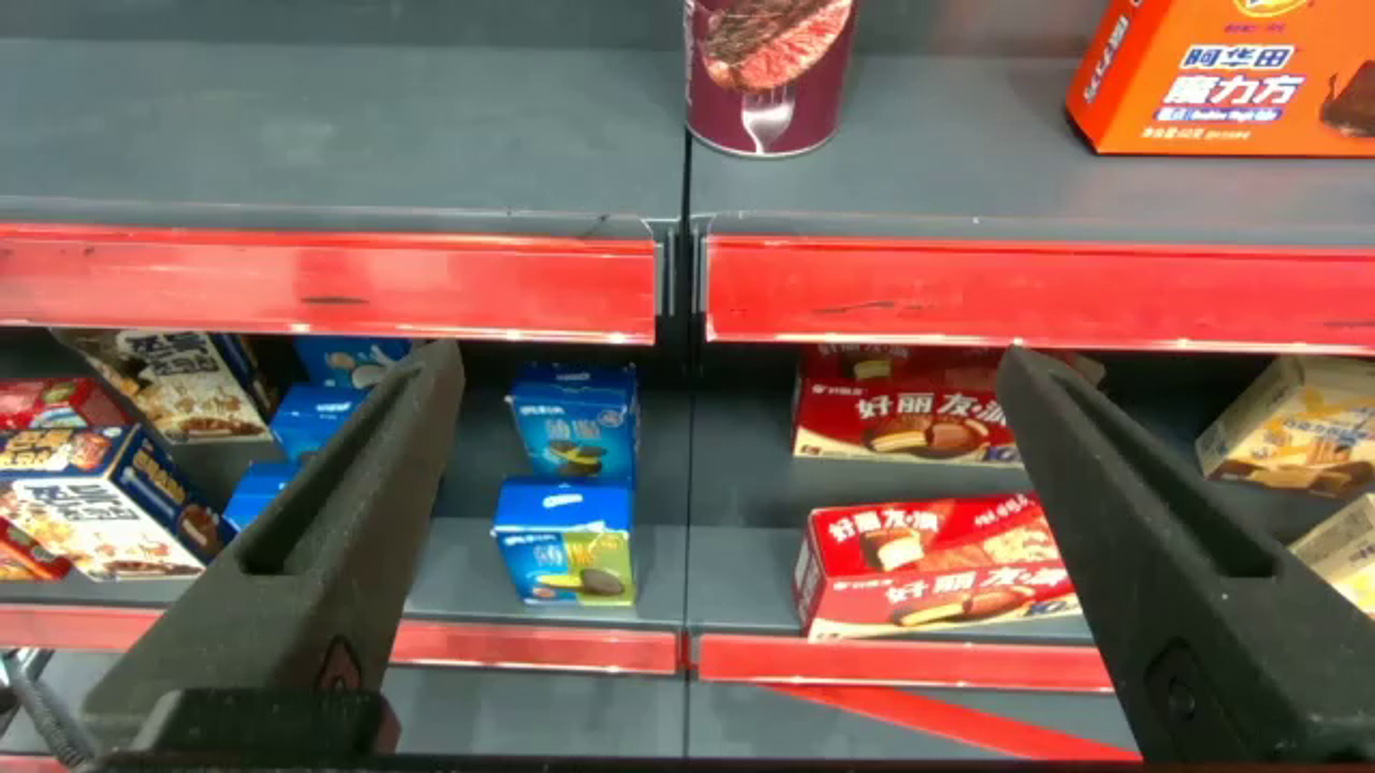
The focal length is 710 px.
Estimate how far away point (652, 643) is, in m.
0.584
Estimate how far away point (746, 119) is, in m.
0.278
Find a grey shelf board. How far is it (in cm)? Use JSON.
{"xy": [957, 157], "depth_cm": 28.8}
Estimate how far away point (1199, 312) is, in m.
0.268
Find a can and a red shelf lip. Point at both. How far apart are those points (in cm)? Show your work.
Can: pixel (765, 46), depth: about 25.6 cm
Red shelf lip: pixel (445, 286), depth: about 27.6 cm
Offset in the image plane: about 15.0 cm
Depth offset = 27.6 - 25.6 = 2.0 cm
Distance = sqrt(offset in the image plane^2 + depth offset^2) = sqrt(15.0^2 + 2.0^2) = 15.1 cm
